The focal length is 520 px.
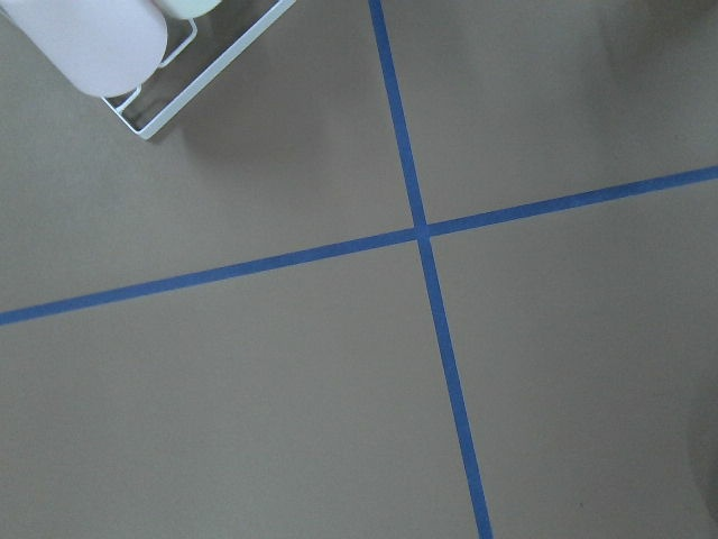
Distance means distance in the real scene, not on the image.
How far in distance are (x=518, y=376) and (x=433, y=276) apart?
0.097 meters

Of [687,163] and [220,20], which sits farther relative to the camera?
[220,20]

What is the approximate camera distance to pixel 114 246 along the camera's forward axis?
1.369ft

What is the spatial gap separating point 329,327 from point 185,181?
164 millimetres

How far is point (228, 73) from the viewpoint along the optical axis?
1.389 feet

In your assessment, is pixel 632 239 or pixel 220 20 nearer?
pixel 632 239

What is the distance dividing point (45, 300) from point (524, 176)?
1.281 feet

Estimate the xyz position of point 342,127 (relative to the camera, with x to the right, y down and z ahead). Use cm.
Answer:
(-1.3, -11.5, 41.3)

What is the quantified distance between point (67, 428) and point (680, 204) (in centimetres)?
50.0

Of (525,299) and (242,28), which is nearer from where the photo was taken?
(525,299)

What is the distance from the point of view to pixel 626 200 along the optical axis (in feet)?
1.293

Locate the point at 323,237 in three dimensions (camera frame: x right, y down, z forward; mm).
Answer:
(-28, -27, 407)

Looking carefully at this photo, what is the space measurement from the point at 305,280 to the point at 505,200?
6.51 inches

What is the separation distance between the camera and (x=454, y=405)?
0.389 metres

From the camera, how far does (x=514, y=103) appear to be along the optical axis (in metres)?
0.406

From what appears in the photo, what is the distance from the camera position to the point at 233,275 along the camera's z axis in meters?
0.408

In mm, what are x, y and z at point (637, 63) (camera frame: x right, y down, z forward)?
(215, -162, 402)

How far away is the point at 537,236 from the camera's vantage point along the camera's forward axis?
0.396 meters

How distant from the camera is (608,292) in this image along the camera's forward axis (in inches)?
15.33

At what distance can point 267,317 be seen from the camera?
1.326 ft

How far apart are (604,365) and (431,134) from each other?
21.7 centimetres
